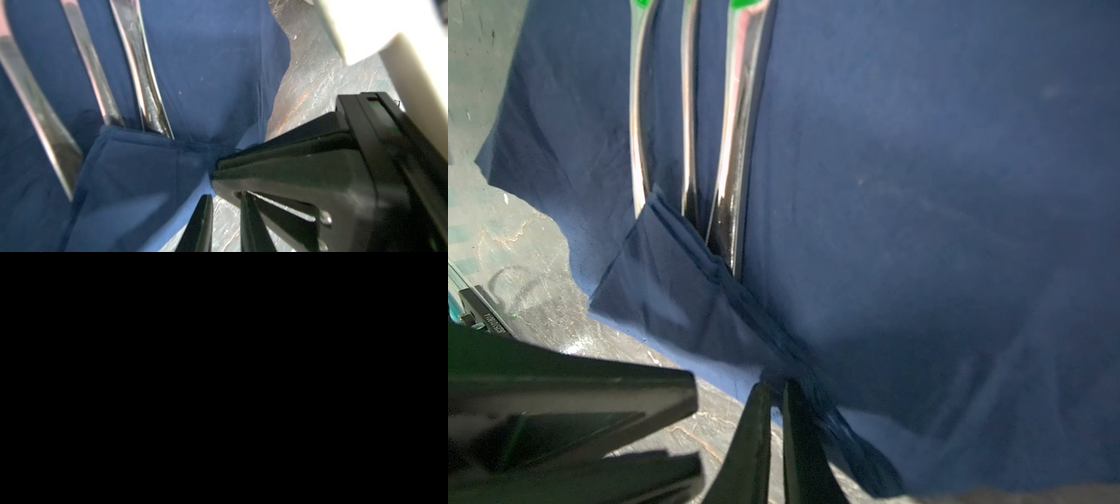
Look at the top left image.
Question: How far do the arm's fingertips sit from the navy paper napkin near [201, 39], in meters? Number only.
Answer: 0.082

